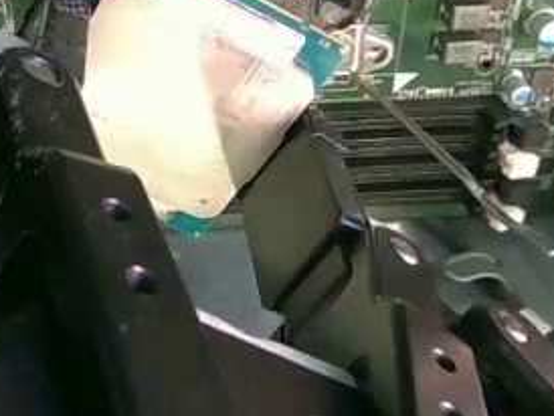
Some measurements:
[request] Estimate the camera's range to the surface at x=35, y=328. (in inches) A rough figure will do. Digits only.
[reply] 3
[request] What's the distance to the surface at x=132, y=106 from the camera position? (in inches) A rough figure will do. Digits only.
[reply] 6
[request] From where this photo was taken, how far away is the surface at x=358, y=297? (in inches) A rough figure will do. Digits only.
[reply] 5
[request] In this picture, how far from the camera is the surface at x=488, y=15? (in inches) A rough figure will do. Digits only.
[reply] 9
[request] How far away from the viewer does the surface at x=255, y=211 sit? (in inches) A rough figure will do. Digits only.
[reply] 6
